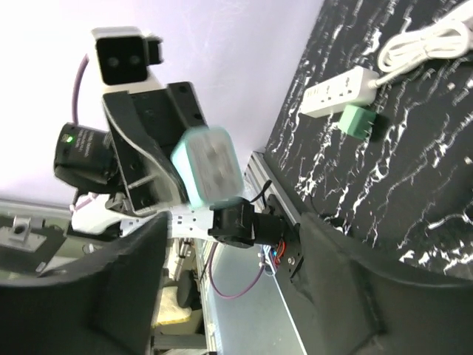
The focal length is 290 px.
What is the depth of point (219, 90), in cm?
74.2
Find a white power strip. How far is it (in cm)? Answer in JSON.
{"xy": [327, 97], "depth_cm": 48.8}
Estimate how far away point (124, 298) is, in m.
0.093
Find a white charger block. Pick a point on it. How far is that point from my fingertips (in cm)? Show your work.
Where the fingertips would meet: pixel (235, 218), depth ≈ 14.9 cm
White charger block: pixel (204, 159), depth ≈ 15.0 cm
Forward = object depth - fingertip depth = 15.0 - 14.9 = 0.1 cm
Right of the fingertips ≈ -1.6 cm
Down from the fingertips ≈ -3.0 cm
Distance = sqrt(forward^2 + right^2 + down^2) = sqrt(0.1^2 + (-1.6)^2 + (-3.0)^2) = 3.4 cm
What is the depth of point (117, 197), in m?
0.367
